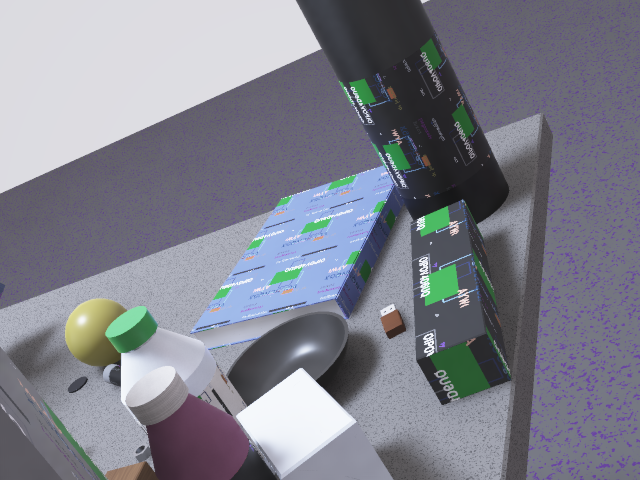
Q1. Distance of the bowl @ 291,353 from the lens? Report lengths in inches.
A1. The bowl @ 291,353 is at a depth of 27.4 inches.

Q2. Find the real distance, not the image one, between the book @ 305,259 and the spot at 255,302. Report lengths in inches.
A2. The book @ 305,259 and the spot at 255,302 are 2.4 inches apart.

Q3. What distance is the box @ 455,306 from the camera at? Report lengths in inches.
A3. The camera is separated from the box @ 455,306 by 22.6 inches.

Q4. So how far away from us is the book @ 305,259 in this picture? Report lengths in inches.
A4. The book @ 305,259 sits 31.5 inches from the camera.

